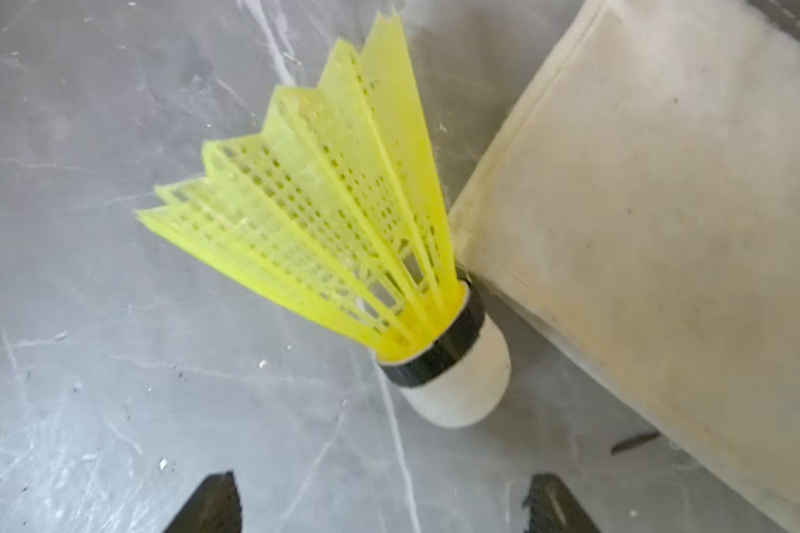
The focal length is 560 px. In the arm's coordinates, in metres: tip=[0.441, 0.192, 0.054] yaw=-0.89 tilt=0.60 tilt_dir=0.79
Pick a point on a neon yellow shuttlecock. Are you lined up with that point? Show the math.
Neon yellow shuttlecock: at (311, 212)
Where the gripper would land if lowered vertically: (387, 431)
Offset right in the picture: about -0.011 m
Offset up in the picture: about 0.047 m
Picture right, in the arm's axes = (cos(yaw), sin(yaw)) = (cos(-0.89), sin(-0.89)) = (0.629, -0.777)
Picture up, in the arm's axes = (-sin(yaw), cos(yaw)) = (0.777, 0.629)
Move = offset right * picture right + offset up * picture up = -0.011 * (0.629, -0.777) + 0.047 * (0.777, 0.629) = (0.030, 0.038) m
New position = tip + move = (0.441, 0.192) + (0.030, 0.038) = (0.471, 0.230) m
Distance to move = sqrt(0.030^2 + 0.038^2) = 0.048 m
Lined up (within 0.02 m)? 0.048 >= 0.02, so no
